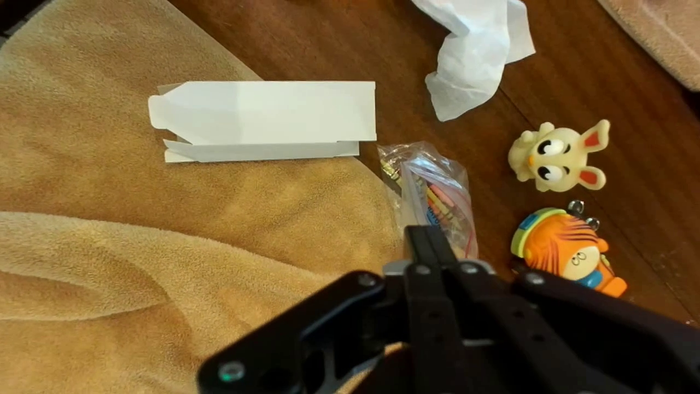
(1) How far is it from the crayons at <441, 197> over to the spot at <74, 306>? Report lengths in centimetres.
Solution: 36.6
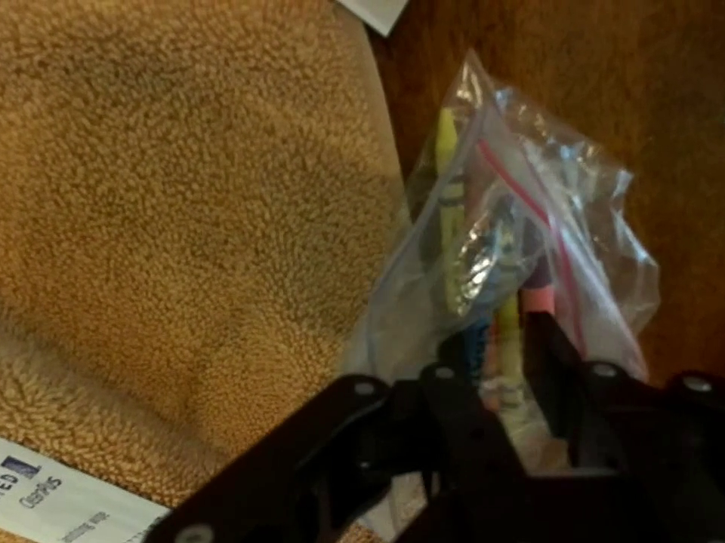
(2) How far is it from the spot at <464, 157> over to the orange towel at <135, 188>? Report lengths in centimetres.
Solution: 9.4
